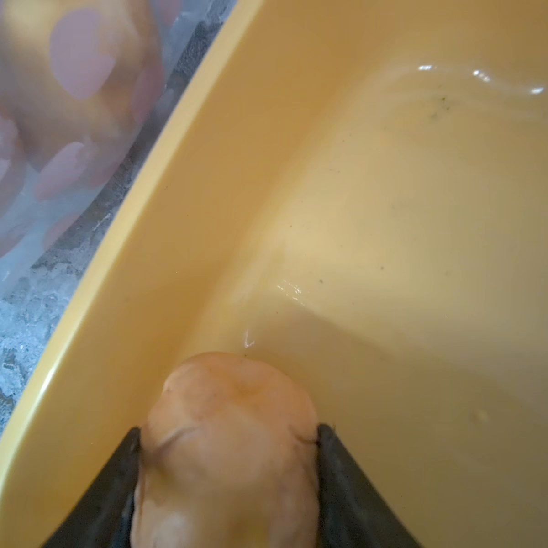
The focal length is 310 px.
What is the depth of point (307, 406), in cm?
9.1
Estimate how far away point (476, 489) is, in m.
0.098
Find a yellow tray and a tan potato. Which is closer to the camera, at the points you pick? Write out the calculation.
Yellow tray: pixel (402, 218), depth: about 11.2 cm
Tan potato: pixel (228, 478), depth: about 7.5 cm
Depths: 7.5 < 11.2
Closer to the camera: tan potato
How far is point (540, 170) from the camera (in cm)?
10.0
